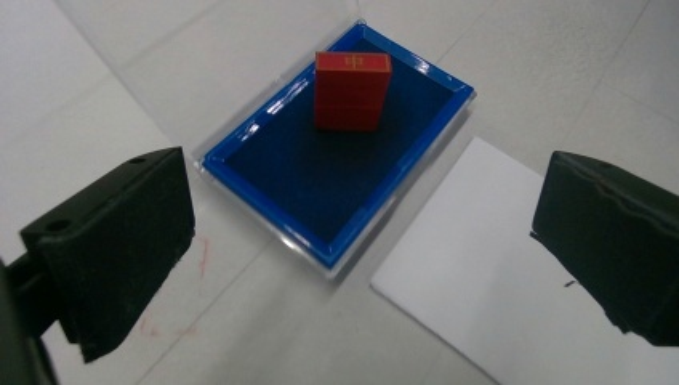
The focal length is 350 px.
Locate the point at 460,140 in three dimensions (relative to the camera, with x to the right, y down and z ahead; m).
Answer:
(0.070, -0.030, 0.201)

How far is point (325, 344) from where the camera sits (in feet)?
0.49

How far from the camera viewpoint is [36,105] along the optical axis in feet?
0.64

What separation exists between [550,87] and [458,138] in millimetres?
81

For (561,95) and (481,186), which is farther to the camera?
(561,95)

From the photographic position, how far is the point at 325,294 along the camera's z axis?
0.524 ft

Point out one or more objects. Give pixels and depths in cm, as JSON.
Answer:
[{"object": "red block", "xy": [353, 90], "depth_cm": 15.7}]

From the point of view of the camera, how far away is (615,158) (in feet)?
0.67

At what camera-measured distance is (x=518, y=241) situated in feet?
0.57

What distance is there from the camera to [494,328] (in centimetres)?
15.6

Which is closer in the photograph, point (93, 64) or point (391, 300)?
point (391, 300)

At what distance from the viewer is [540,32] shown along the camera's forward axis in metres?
0.25

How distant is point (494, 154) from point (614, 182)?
0.13m

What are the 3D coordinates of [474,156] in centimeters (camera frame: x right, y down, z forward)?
(7.6, -2.0, 19.5)

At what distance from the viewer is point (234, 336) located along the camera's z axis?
15.0 cm

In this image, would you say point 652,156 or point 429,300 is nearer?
point 429,300

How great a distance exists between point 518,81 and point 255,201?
0.18m

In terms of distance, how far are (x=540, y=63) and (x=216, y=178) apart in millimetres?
221
